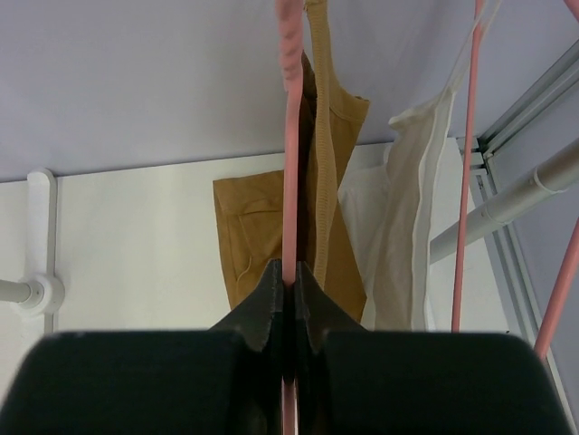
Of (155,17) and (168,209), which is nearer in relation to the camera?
(155,17)

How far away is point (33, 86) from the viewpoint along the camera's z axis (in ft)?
1.17

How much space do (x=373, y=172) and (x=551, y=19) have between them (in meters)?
0.27

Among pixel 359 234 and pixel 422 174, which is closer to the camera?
pixel 422 174

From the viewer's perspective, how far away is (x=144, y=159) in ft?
1.75

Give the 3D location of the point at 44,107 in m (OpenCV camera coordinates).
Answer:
(-0.277, -0.127, 0.390)

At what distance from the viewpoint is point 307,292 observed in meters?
0.10

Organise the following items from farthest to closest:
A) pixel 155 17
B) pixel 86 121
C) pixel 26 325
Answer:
pixel 26 325 > pixel 86 121 > pixel 155 17

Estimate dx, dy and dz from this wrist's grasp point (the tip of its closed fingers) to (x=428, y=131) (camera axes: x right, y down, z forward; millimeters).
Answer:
(122, -99, 164)

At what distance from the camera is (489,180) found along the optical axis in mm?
577

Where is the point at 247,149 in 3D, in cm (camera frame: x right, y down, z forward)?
(-7.0, -11.0, 54.1)

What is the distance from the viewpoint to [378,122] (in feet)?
1.69

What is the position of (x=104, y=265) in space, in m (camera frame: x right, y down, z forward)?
(-0.271, 0.064, 0.505)

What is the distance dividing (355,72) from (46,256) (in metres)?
0.48

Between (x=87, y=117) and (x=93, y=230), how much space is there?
18.0 cm

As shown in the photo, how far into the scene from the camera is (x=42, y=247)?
1.617ft

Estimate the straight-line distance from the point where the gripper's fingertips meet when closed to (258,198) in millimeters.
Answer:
386

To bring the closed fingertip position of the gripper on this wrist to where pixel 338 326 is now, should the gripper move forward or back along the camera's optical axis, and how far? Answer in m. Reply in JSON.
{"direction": "back", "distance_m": 0.069}

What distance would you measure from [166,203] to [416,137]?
1.218 feet

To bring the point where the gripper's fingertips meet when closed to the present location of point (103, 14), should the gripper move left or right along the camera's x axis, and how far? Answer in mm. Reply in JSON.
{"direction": "left", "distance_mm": 155}

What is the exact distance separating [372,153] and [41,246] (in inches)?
19.87

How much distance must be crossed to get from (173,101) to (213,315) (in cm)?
28.1

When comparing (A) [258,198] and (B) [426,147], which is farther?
(A) [258,198]

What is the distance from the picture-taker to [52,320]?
18.93 inches

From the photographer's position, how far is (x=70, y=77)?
1.152 ft

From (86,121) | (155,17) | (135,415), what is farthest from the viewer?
(86,121)

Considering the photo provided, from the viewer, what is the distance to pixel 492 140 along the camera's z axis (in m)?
0.57
